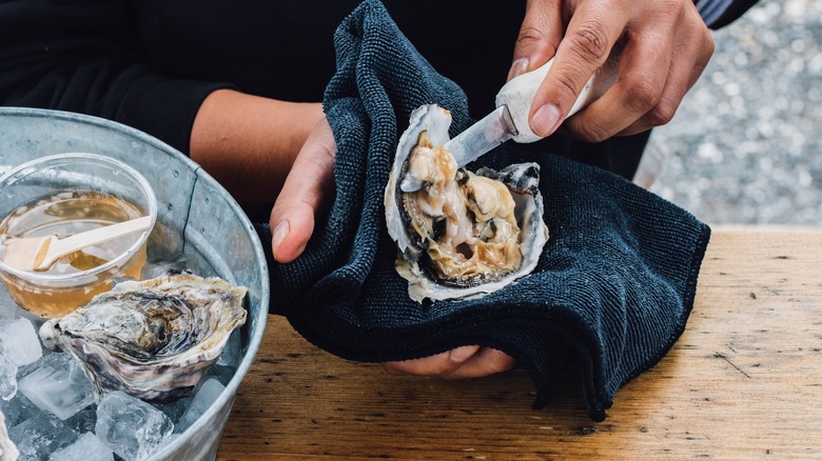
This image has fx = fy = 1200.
(1) Depth of the oyster knife seen at (520,111) from the viewer? Tell me briefly.
Solution: I'd estimate 25.2 inches.
(2) How far does the spot at pixel (54,1) lie from the point of view of this shot? Tell me briefly.
Solution: 30.8 inches, roughly.
(3) Is the ice cube seen at (58,385) less than 11 inches away from where the picture was taken? (yes/no)
Solution: no
(4) What distance is the spot at pixel (311,368) from the camera at? Tell me briefly.
Solution: It's 26.4 inches away.
(5) What's the depth of the spot at pixel (591,228) in this frame? Tell me briefly.
Solution: The camera is 26.0 inches from the spot at pixel (591,228).
(6) does the spot at pixel (33,216) sit further than 31 inches away from the lens
(yes/no)
Solution: no
(7) How much is the distance from the oyster knife seen at (520,111) to the ice cube seen at (58,385)? Tell me briefly.
Solution: Best guess: 10.7 inches.
(8) Judging from the image, how far is the spot at pixel (54,1) from the spot at pixel (311,368)? Tell me briefly.
Solution: About 12.1 inches.
